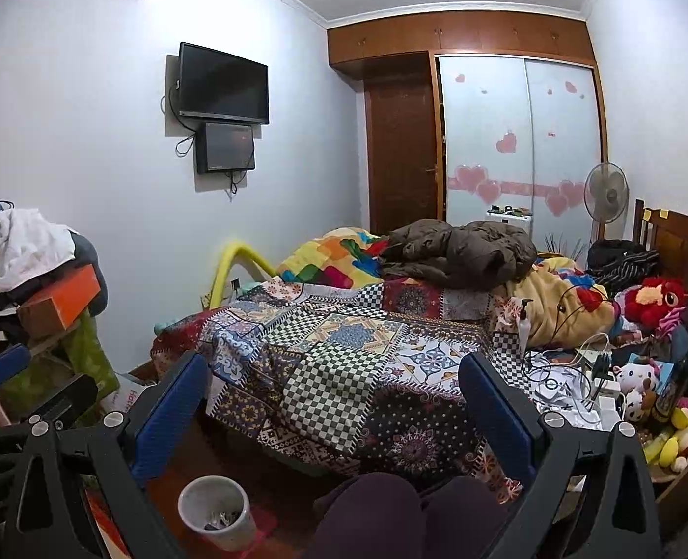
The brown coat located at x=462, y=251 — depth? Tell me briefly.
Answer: Its depth is about 85.4 cm.
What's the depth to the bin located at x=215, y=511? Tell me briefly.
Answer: 62.5 cm, roughly.
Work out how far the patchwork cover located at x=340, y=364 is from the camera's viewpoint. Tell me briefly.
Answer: It's about 67.9 cm away.
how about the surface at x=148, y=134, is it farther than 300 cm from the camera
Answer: No
